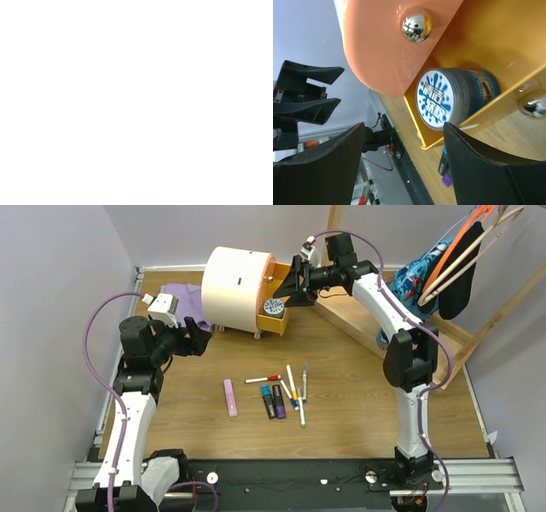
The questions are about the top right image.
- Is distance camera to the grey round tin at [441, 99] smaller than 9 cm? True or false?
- False.
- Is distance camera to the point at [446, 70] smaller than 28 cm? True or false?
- True.
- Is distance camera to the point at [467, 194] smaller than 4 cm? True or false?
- False.
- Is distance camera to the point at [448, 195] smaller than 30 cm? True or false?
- False.
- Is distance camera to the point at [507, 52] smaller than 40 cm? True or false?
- True.
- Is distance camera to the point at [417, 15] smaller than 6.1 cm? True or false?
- False.
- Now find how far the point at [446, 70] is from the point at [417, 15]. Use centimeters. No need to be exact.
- Around 7 cm.
